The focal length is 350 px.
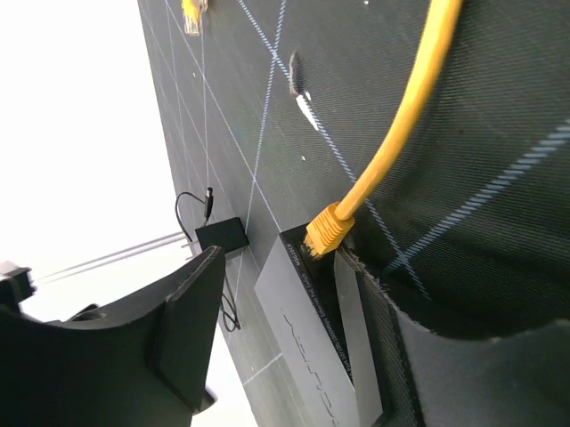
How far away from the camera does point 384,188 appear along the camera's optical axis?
0.394 feet

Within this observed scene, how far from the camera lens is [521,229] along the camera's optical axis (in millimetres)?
79

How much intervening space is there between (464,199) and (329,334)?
0.076 metres

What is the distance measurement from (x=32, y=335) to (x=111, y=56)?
0.658 meters

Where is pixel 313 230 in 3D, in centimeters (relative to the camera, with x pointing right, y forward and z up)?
(1.1, 14.1, -0.7)

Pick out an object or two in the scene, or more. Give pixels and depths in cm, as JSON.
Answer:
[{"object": "switch port", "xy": [309, 252], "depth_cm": 15.1}]

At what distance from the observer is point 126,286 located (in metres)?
1.071

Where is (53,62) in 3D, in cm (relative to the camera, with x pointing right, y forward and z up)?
(-36.8, 54.5, 23.8)

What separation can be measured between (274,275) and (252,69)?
112mm

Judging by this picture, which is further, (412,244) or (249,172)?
(249,172)

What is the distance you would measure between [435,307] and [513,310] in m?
0.020

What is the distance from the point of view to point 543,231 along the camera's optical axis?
0.244 feet

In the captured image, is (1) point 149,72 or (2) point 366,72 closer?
(2) point 366,72

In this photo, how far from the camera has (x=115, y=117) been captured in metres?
0.684

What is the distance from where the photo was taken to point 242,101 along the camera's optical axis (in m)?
0.223

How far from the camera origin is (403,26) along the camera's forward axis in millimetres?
91

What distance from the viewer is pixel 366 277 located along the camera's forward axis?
10.9cm

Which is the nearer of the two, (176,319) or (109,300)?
(176,319)
